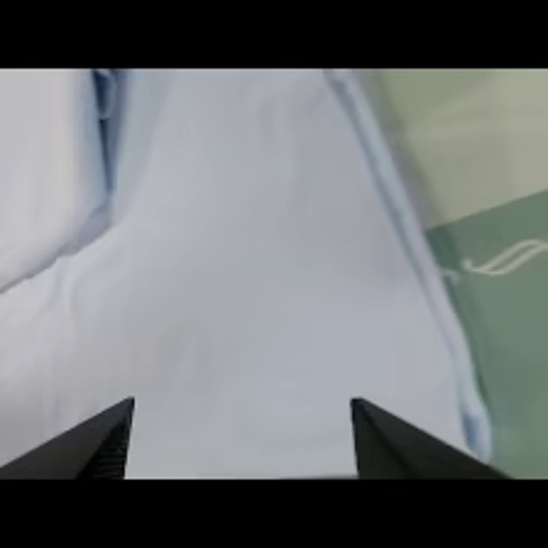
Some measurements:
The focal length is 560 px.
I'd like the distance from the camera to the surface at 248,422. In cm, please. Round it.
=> 33 cm
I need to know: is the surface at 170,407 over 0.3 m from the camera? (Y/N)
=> Y
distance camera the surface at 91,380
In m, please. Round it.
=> 0.43 m
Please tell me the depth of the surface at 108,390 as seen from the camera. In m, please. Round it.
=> 0.42 m
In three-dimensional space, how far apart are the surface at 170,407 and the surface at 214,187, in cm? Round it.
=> 16 cm
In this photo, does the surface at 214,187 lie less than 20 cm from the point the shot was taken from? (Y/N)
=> N
